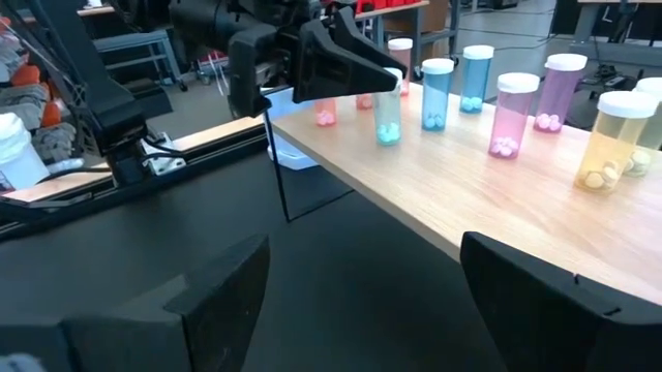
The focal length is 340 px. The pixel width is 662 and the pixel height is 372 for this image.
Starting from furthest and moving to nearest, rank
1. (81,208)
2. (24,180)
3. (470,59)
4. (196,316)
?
(24,180)
(81,208)
(470,59)
(196,316)

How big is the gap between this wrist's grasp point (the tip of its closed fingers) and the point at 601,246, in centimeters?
15.9

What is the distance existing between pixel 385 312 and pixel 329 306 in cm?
5.6

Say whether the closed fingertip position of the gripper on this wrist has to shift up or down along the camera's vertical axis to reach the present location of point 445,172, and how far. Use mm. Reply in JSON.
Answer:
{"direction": "up", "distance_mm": 31}

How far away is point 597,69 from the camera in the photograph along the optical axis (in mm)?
2229

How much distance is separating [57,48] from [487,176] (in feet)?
1.774

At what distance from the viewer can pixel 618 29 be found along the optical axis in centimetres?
205.2

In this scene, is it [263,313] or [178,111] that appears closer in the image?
[263,313]

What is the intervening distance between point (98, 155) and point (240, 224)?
0.255 metres

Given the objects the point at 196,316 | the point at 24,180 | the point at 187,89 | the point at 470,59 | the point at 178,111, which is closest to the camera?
the point at 196,316

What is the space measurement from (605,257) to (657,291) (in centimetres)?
2.4

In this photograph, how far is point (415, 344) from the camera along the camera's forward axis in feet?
0.973

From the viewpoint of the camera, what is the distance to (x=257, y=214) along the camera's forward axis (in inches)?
18.86

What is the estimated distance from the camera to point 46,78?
2.512m

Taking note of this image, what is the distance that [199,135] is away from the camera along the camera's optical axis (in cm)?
71.5

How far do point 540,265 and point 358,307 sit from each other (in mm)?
276

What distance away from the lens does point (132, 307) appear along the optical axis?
6.0 cm

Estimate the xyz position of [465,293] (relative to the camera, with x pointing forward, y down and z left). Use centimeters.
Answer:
(33.5, 10.7, -13.5)

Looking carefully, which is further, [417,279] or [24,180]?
[24,180]

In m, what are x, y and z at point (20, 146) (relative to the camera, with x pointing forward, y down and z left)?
(1.746, -0.220, 1.652)

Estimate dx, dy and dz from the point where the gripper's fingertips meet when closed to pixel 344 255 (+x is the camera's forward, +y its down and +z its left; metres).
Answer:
(0.286, 0.062, -0.005)

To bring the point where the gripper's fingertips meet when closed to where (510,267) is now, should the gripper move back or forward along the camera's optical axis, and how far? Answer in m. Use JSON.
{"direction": "back", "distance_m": 0.029}

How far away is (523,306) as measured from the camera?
75mm

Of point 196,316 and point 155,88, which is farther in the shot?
point 155,88

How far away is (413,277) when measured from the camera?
36.0cm

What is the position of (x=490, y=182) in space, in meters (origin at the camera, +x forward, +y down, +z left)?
(0.244, -0.004, -0.116)

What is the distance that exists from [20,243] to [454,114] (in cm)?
60.8
